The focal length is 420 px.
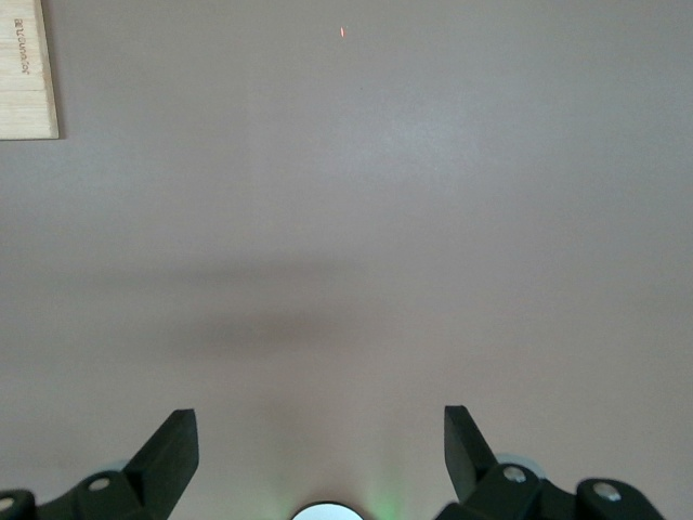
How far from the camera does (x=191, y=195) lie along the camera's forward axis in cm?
61.6

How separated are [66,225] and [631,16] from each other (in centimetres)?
86.1

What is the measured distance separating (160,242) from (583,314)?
654mm

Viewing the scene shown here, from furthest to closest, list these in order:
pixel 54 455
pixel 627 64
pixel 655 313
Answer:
pixel 54 455, pixel 655 313, pixel 627 64

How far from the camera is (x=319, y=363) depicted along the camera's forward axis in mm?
660

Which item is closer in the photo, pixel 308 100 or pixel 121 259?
pixel 308 100

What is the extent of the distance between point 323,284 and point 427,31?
0.386 meters

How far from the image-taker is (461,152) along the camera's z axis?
0.602m

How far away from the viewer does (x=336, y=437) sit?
0.681 m

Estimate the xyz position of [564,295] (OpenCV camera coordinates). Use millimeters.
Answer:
(330, 51, 638)

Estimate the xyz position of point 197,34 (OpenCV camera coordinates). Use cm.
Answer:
(-21.1, -31.7, 57.8)

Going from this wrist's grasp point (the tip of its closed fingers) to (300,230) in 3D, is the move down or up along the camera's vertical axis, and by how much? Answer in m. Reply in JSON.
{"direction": "up", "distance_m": 0.106}

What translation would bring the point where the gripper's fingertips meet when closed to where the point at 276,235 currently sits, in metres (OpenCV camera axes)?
(-0.097, -0.099, 0.462)

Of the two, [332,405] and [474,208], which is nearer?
[474,208]

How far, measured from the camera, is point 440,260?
630mm

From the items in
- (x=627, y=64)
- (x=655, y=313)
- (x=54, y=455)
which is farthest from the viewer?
(x=54, y=455)

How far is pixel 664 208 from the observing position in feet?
2.014

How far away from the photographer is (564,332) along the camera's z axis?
2.126 ft

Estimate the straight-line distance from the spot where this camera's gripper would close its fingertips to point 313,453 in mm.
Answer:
584

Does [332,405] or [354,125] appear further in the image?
[332,405]

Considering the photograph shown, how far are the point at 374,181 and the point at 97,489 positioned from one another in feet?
1.793

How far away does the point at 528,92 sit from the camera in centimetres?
58.7

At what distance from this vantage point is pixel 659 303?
2.095 ft

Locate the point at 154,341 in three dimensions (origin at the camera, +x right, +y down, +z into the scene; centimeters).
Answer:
(-30.6, 12.6, 65.5)

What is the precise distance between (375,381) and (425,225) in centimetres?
25.7

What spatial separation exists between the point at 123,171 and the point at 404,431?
0.590 meters

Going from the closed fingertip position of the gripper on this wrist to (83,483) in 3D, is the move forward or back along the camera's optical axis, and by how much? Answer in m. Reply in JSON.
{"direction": "back", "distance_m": 0.060}
